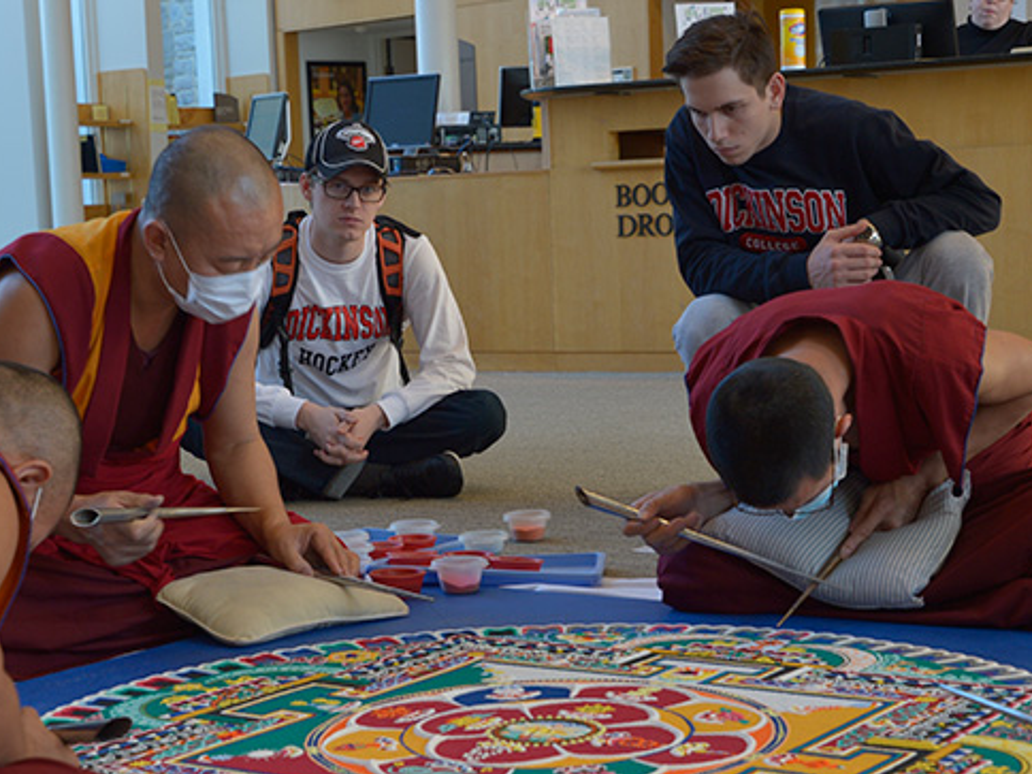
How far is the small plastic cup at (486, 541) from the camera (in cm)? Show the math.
Opposite edges: (458, 539), (507, 539)
Actual size ≈ 10.7 cm
Apparent size = 507 - 458 = 49 px
Focal length ≈ 1640 px
Depth = focal length * actual size / apparent size = 1640 * 10.7 / 49 = 358.1 cm
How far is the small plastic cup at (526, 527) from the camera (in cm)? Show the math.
Opposite edges: (502, 518), (549, 518)
Actual size ≈ 10.8 cm
Apparent size = 549 - 502 = 47 px
Depth = focal length * actual size / apparent size = 1640 * 10.8 / 47 = 376.9 cm
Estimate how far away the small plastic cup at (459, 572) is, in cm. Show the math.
Opposite edges: (432, 564), (487, 564)
Actual size ≈ 10.6 cm
Apparent size = 487 - 432 = 55 px
Depth = focal length * actual size / apparent size = 1640 * 10.6 / 55 = 316.1 cm
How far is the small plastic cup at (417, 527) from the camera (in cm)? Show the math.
Opposite edges: (389, 527), (440, 526)
Actual size ≈ 11.7 cm
Apparent size = sqrt((440 - 389)^2 + (527 - 526)^2) = 51 px
Depth = focal length * actual size / apparent size = 1640 * 11.7 / 51 = 376.2 cm
